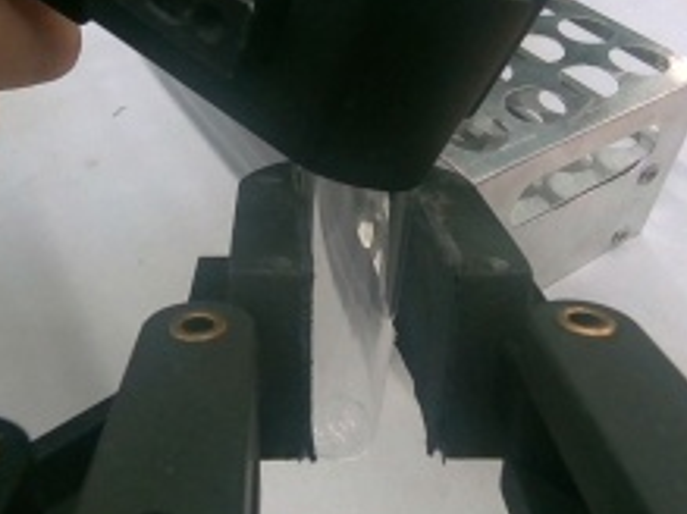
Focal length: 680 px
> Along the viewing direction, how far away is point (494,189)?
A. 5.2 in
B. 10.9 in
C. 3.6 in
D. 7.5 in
D
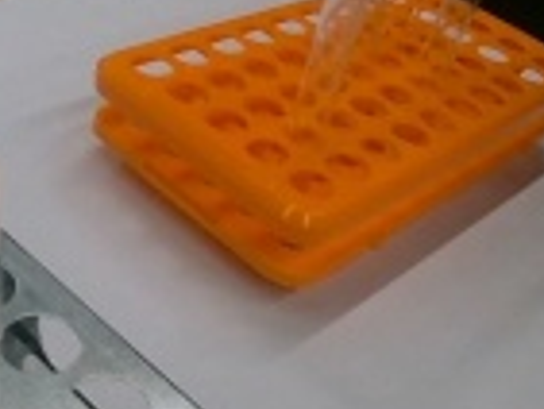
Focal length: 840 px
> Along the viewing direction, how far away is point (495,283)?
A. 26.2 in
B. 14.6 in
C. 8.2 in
B
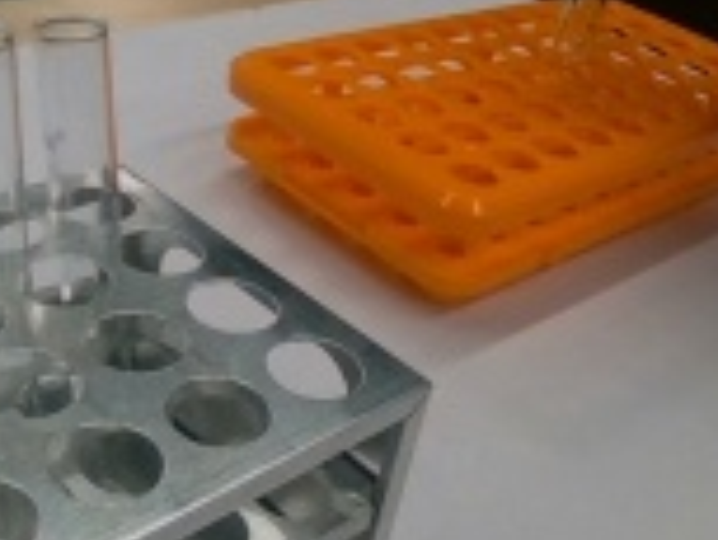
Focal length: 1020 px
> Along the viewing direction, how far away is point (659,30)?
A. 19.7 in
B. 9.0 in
A
